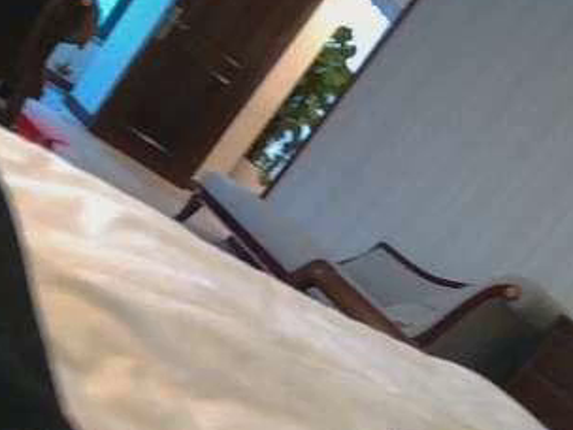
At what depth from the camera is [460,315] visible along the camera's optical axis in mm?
2913

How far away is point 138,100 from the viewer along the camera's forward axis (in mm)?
4851

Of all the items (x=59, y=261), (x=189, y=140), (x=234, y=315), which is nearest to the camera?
(x=59, y=261)

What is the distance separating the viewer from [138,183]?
14.390 ft

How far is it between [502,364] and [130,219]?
277.6cm

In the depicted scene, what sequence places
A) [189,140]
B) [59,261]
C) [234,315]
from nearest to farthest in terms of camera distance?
[59,261] < [234,315] < [189,140]

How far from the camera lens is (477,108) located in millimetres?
4091

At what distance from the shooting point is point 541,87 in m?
3.92

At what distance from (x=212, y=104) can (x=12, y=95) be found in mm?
2024

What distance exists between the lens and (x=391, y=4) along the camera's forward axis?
483.8cm

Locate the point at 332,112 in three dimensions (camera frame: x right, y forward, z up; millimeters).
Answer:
(265, 4649, 614)

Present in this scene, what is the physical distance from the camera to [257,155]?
5.55 meters

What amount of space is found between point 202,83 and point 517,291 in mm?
2882

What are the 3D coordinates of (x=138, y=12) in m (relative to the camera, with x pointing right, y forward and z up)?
(-0.958, 4.791, 1.299)

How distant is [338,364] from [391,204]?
352.2 cm

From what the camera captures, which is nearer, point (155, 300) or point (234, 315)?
point (155, 300)

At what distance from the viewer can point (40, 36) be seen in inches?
126.26

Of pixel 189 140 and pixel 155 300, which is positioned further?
pixel 189 140

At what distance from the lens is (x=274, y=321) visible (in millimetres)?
672

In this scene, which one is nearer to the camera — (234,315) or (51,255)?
(51,255)

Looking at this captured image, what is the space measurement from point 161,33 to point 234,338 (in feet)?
14.53

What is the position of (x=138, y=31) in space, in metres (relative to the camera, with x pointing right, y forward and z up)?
(-0.947, 4.727, 1.164)

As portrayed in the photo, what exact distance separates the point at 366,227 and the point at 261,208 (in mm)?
650
